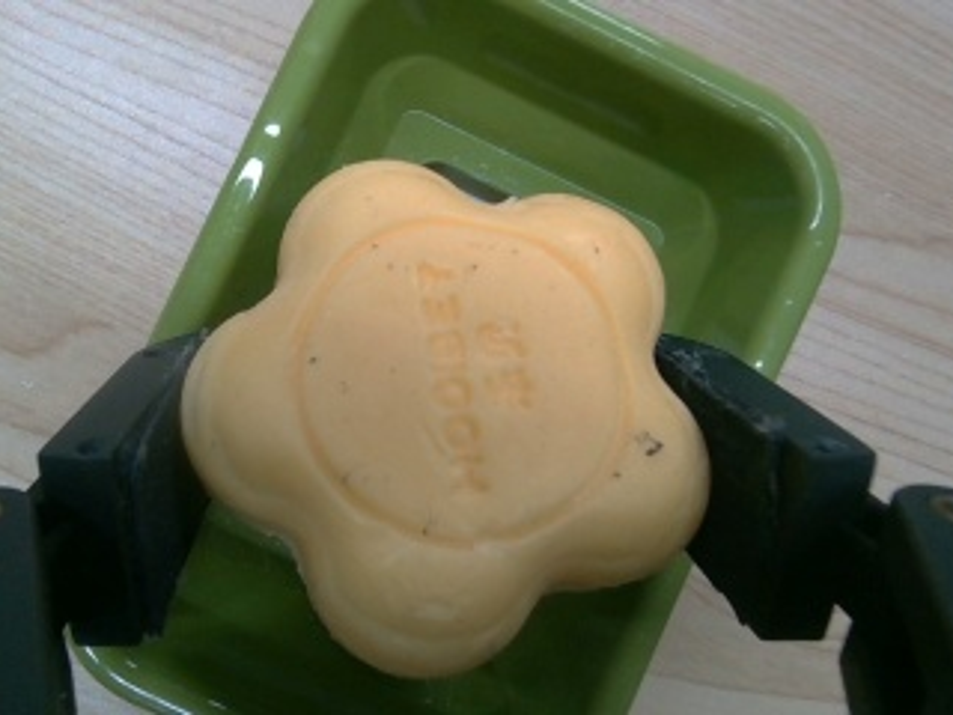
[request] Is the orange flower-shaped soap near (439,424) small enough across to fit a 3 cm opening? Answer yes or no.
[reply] no
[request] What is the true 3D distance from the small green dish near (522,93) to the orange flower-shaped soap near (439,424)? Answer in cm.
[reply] Roughly 7.9 cm in a straight line.
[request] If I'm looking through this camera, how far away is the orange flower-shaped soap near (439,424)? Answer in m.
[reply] Somewhere near 0.066 m.
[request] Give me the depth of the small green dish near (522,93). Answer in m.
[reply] Looks like 0.119 m.
